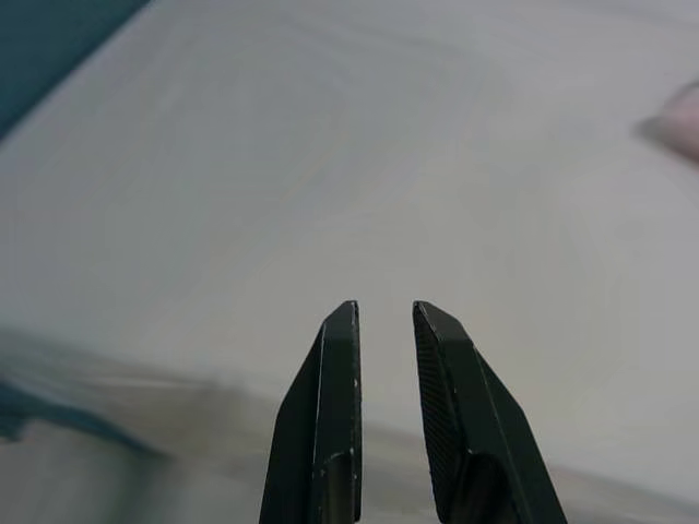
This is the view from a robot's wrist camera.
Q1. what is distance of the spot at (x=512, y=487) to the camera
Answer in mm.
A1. 61 mm

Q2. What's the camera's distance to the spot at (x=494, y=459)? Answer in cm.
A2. 6.5 cm

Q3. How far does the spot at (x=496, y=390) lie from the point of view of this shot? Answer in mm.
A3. 77 mm

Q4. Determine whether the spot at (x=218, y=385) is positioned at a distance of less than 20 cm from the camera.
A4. no

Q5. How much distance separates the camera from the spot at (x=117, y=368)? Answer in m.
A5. 0.386 m

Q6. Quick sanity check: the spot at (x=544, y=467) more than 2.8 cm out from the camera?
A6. yes

